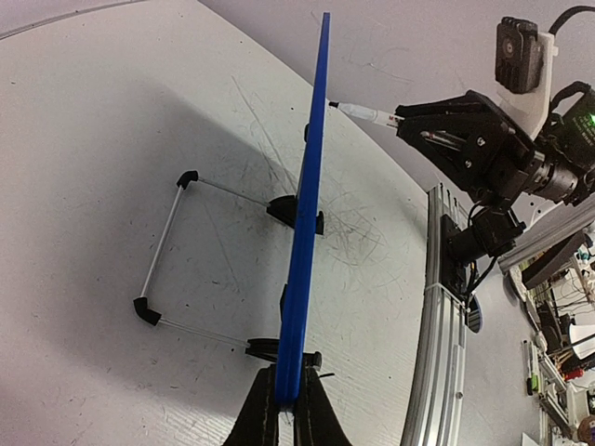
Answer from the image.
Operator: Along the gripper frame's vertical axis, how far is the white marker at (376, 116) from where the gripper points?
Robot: up by 6.0 cm
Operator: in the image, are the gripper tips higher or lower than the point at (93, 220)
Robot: lower
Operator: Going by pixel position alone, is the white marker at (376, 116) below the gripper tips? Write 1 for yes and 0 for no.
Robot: 0
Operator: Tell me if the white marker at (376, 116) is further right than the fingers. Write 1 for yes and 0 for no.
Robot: 1
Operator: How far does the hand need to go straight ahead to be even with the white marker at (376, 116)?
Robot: ~16.3 cm
